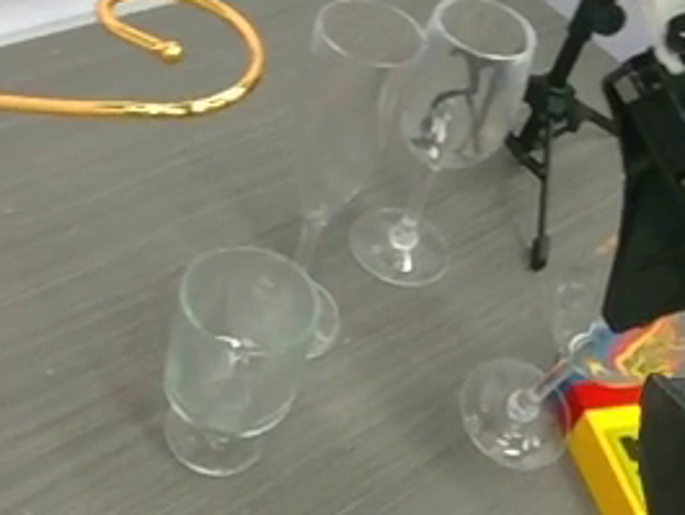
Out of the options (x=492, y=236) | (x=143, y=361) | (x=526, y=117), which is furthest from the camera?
(x=526, y=117)

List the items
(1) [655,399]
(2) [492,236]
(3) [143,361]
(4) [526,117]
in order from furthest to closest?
(4) [526,117]
(2) [492,236]
(3) [143,361]
(1) [655,399]

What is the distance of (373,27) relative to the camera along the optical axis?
55.0 cm

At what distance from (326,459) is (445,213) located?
23.0cm

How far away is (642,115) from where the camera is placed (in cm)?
43.0

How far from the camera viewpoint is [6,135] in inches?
28.55

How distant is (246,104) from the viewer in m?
0.804

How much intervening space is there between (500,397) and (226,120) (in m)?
0.278

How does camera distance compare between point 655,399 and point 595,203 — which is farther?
point 595,203

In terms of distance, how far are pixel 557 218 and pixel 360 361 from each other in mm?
215

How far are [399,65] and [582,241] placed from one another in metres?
0.316

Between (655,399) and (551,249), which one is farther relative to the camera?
(551,249)

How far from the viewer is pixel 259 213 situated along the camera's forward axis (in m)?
0.734

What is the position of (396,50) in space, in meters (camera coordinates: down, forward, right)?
(-0.103, 0.555, 0.027)

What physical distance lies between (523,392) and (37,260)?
0.300m

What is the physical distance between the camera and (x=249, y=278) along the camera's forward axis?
558 mm

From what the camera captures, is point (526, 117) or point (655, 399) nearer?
point (655, 399)

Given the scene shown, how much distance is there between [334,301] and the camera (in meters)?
0.695

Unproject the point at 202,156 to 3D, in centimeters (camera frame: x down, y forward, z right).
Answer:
(-6.8, 75.7, -9.5)

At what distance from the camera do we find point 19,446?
574mm

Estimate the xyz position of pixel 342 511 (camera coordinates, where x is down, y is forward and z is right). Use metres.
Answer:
(0.134, 0.593, 0.000)

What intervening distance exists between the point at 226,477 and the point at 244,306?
0.319 feet

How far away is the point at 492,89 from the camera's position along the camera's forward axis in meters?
0.614
